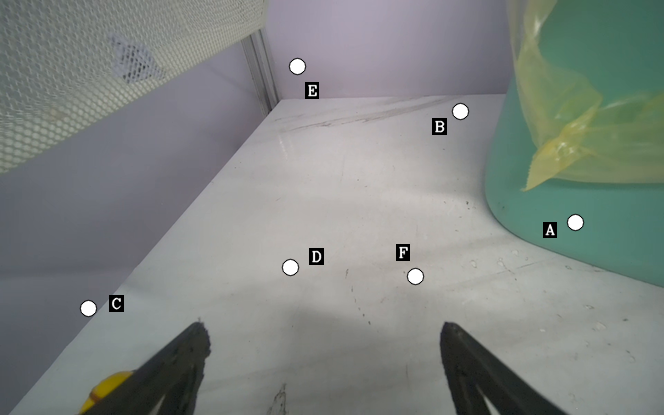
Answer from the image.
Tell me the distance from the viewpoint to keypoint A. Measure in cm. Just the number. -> 14.6
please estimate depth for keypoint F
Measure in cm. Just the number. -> 17.8
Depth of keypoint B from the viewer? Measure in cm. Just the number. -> 32.9
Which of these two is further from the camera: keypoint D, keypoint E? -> keypoint E
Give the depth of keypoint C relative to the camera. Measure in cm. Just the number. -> 22.8
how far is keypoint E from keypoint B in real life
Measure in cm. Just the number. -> 29.8
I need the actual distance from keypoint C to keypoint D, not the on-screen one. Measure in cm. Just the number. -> 20.8
